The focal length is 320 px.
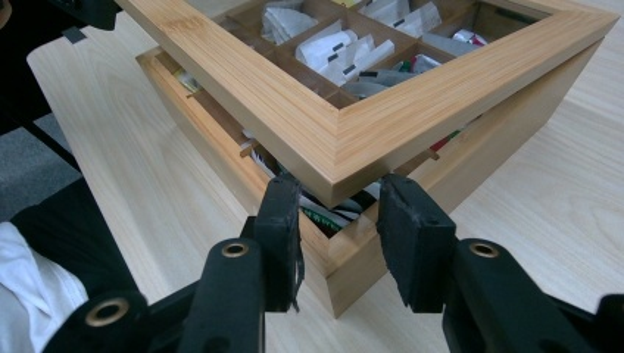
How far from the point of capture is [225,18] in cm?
26.1

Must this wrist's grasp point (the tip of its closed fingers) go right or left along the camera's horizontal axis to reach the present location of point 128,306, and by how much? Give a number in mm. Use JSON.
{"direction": "left", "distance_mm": 42}

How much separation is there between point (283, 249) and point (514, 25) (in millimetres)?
245

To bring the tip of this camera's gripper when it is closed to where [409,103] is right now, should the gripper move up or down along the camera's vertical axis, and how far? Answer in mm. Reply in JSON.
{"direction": "up", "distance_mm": 33}

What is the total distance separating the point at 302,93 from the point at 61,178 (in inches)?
53.65

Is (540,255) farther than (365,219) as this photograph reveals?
Yes

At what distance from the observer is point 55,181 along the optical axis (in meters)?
1.138

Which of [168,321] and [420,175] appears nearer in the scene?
[168,321]

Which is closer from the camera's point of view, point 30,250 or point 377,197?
point 377,197

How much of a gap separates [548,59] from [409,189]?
0.448 ft

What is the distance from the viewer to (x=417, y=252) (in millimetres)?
72

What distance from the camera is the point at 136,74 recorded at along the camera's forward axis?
36.5 cm

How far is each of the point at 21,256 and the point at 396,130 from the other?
30.5cm

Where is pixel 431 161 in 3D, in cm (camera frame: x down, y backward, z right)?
(-0.7, -15.3, 5.8)

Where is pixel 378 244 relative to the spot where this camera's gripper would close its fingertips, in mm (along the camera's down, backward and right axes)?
(24, -30, 21)

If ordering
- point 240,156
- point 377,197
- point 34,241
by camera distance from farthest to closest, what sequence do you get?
point 34,241 → point 240,156 → point 377,197

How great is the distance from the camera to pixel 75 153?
0.982ft

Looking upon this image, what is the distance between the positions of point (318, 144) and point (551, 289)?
0.180 metres

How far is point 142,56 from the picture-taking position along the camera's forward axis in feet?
0.801

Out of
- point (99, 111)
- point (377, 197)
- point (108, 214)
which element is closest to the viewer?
point (377, 197)

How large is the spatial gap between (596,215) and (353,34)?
21.0 centimetres

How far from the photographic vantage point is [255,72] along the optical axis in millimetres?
135

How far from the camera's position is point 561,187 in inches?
8.73

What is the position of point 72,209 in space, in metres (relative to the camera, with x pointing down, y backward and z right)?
(0.035, -0.334, -0.251)

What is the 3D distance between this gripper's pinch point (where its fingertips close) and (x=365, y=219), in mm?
24

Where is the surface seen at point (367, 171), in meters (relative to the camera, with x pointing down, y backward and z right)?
(-0.001, -0.092, 0.016)

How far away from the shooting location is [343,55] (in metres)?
0.226
